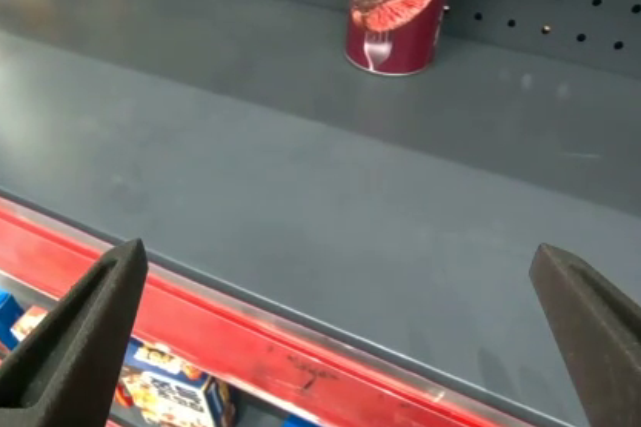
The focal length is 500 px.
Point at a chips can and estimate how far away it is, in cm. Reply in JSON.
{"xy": [394, 33], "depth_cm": 34.5}
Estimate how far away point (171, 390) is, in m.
0.47
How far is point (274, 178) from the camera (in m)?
0.30
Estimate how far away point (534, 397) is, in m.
0.21
